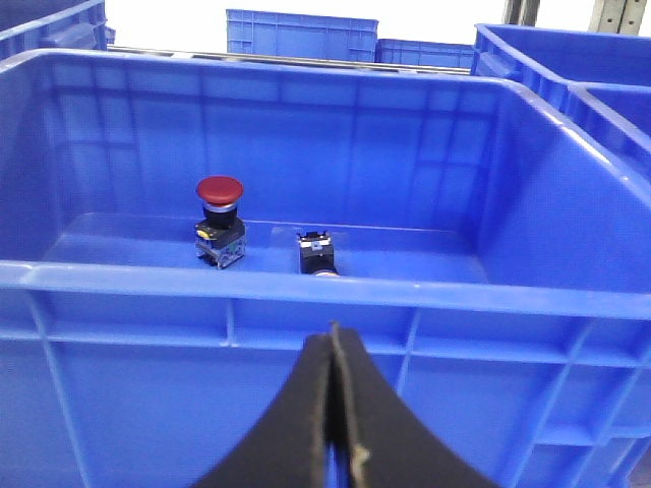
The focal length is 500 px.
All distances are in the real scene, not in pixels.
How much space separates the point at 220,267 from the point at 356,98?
0.187 m

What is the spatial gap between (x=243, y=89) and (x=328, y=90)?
0.072 m

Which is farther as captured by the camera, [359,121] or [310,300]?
[359,121]

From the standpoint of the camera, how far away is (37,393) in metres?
0.202

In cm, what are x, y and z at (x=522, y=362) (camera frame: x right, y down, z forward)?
(7.4, 4.9, 19.2)

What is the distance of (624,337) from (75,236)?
0.430m

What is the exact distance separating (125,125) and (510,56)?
0.404m

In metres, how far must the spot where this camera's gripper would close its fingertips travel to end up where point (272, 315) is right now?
0.069

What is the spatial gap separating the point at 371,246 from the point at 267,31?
75.6 cm

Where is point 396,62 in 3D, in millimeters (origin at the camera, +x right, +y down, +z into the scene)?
(157, -402, 1176)

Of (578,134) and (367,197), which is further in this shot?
(367,197)

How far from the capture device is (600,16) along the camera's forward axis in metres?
0.992

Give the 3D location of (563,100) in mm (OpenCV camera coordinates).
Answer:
(203, -116, 437)

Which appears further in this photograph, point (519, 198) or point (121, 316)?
point (519, 198)

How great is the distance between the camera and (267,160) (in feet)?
1.503

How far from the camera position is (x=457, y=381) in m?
0.204

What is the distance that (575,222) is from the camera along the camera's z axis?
0.317m

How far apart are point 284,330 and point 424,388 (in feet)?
0.212

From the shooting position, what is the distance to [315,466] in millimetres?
66

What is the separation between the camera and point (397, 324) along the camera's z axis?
0.610 ft

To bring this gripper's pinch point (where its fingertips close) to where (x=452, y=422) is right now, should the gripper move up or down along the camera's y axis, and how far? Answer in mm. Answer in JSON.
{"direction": "down", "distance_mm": 50}

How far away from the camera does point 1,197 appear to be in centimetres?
36.3

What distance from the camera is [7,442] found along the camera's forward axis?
21.8 centimetres

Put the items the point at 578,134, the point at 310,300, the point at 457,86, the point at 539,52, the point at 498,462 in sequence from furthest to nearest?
the point at 539,52
the point at 457,86
the point at 578,134
the point at 498,462
the point at 310,300

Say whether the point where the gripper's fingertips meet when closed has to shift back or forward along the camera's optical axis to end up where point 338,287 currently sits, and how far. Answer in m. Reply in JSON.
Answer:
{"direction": "forward", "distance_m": 0.059}

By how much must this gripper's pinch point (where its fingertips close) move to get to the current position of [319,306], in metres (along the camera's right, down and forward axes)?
(-0.004, -0.005, 0.063)

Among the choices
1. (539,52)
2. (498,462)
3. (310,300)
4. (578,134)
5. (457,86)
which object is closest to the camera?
(310,300)
